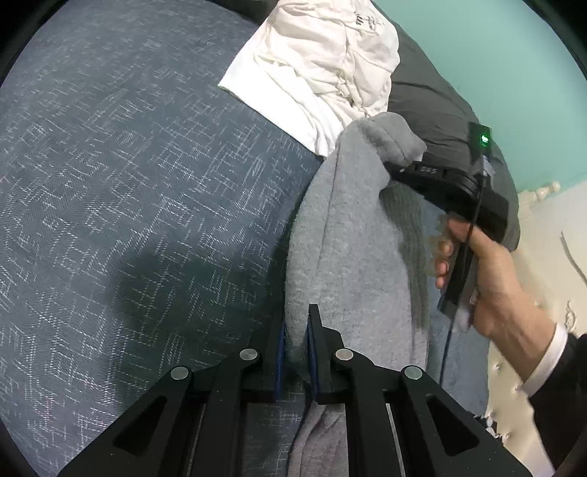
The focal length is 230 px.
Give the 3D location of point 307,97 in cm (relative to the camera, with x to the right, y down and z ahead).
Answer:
(1.6, -17.6, 22.1)

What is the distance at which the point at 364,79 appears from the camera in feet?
0.84

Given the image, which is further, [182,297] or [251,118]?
[251,118]

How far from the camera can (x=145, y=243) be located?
10.5 cm

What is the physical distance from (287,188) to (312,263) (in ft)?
0.26

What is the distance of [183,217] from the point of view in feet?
0.40

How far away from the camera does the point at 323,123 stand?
0.744 ft

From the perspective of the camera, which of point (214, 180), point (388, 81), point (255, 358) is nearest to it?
point (255, 358)

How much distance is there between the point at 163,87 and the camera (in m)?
0.12

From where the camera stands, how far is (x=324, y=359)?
0.07 meters

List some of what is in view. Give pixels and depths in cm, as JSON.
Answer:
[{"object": "bed", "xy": [128, 183], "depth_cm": 10.3}]

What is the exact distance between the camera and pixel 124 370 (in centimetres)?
7.9

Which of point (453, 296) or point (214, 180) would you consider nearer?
point (214, 180)

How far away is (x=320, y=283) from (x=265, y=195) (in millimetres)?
79

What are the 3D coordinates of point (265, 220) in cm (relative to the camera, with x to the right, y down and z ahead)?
(-2.0, -1.9, 15.9)

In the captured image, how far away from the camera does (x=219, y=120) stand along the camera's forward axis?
6.04 inches

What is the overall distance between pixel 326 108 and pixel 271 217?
192 mm

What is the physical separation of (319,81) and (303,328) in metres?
0.30
